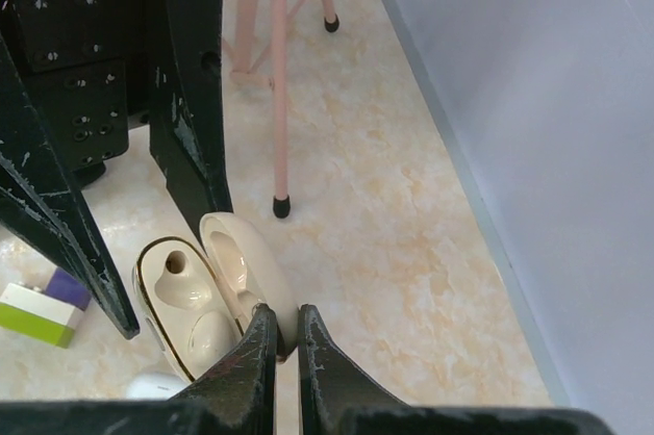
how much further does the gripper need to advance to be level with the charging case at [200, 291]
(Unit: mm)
5 millimetres
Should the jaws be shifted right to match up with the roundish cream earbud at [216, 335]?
no
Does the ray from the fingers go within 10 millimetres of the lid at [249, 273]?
no
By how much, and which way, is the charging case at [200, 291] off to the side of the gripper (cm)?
3 centimetres to the left
